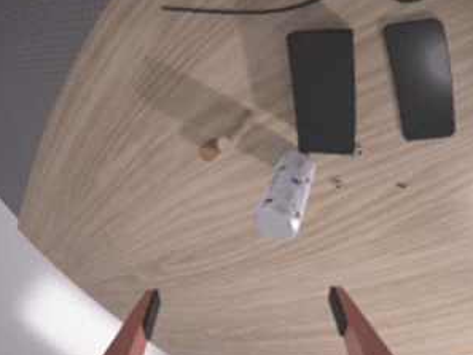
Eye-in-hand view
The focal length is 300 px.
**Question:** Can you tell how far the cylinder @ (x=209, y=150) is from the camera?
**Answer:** 0.426 m

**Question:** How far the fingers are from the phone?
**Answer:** 0.315 m

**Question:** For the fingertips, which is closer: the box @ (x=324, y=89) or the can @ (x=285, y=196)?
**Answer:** the can

